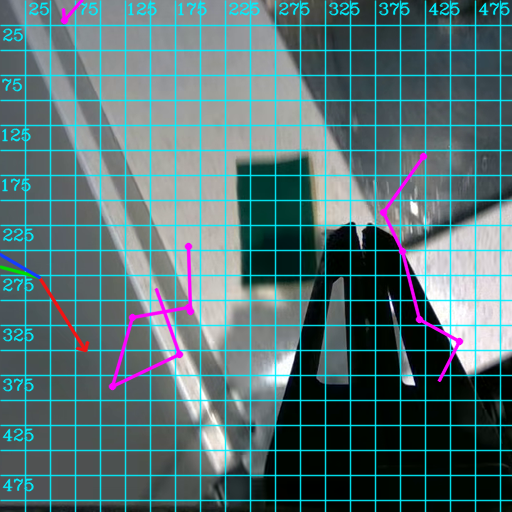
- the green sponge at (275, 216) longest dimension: 87 mm
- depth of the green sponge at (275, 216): 328 mm
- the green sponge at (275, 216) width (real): 54 mm
